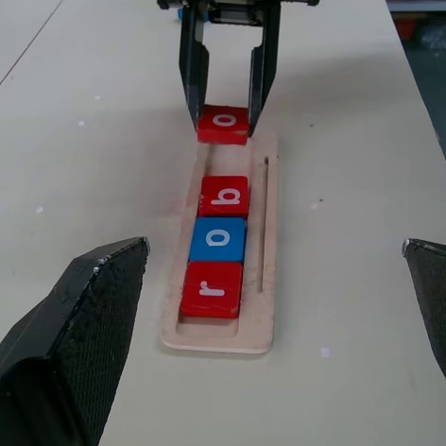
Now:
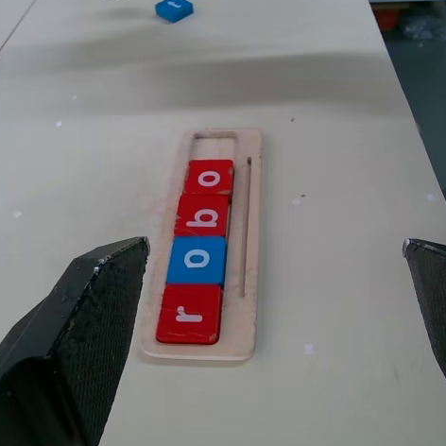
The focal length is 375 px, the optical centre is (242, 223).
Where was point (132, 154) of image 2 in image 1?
[154, 152]
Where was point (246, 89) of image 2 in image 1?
hidden
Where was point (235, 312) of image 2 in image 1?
[253, 307]
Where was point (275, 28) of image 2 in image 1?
[295, 34]
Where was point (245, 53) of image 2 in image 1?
hidden
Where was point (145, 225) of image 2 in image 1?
[165, 220]
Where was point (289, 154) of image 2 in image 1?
[308, 156]
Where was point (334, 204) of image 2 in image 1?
[351, 205]
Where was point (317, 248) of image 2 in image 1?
[334, 247]
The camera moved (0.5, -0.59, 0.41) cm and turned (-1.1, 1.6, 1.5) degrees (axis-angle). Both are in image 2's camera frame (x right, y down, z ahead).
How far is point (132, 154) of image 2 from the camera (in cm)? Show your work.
In image 1: (154, 152)
Lens distortion: small
Corrected for the turn = (154, 152) rotated by (1.1, -1.6, -1.5) degrees = (141, 146)
Disparity in x = 141 - 132 = 9 px, too small to triangulate
Estimated depth ≈ 26.7 cm
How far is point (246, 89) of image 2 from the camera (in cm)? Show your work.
In image 1: hidden, so can't triangulate
Estimated depth ≈ 30.8 cm
